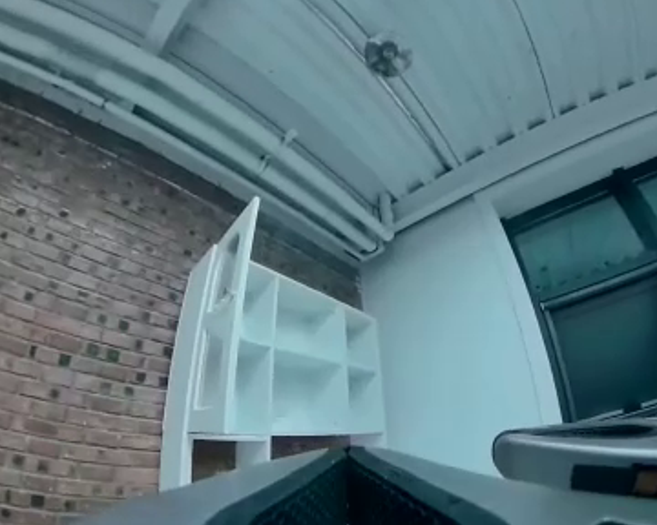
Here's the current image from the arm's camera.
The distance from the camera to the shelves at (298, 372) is 124.3 cm.
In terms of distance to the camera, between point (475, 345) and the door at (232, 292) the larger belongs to point (475, 345).
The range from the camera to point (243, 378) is 98.8 cm.
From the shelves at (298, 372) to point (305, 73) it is 151.2 cm.
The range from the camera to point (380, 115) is 153.5 cm.
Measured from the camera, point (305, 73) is 134.0 cm away.
